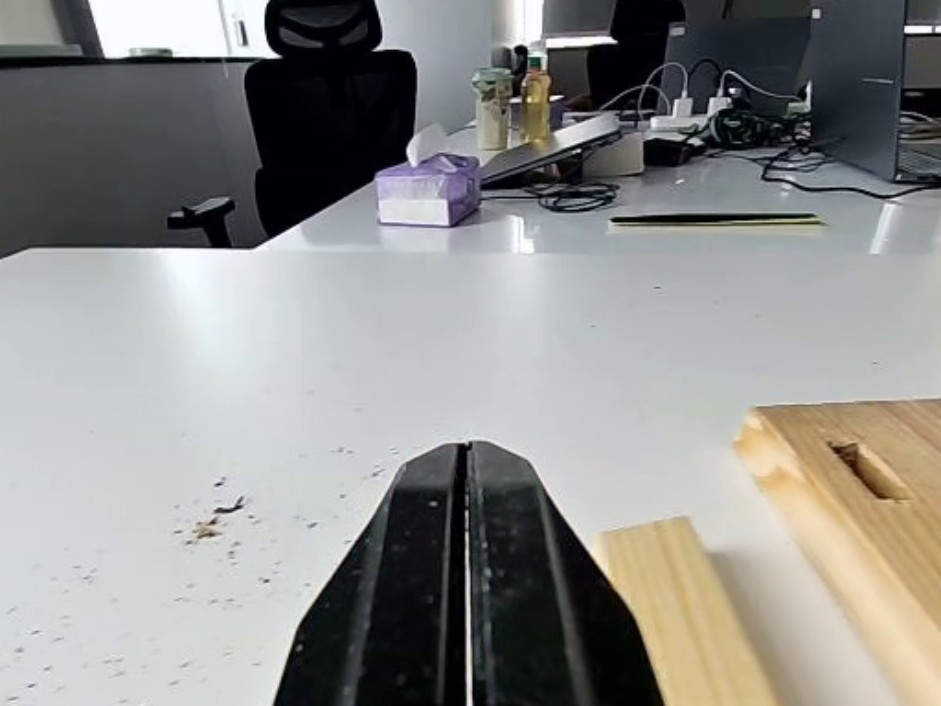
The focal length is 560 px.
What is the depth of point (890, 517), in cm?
19.0
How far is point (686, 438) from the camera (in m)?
0.277
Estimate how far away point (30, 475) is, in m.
0.275
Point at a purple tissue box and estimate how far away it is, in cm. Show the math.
Location: (438, 192)
Opposite edges: (377, 190), (478, 190)
Span in pixels = 478 - 377 = 101 px
Real span ≈ 12.6 cm
Depth = focal length × real span / span in pixels = 560 × 12.6 / 101 = 69.9 cm
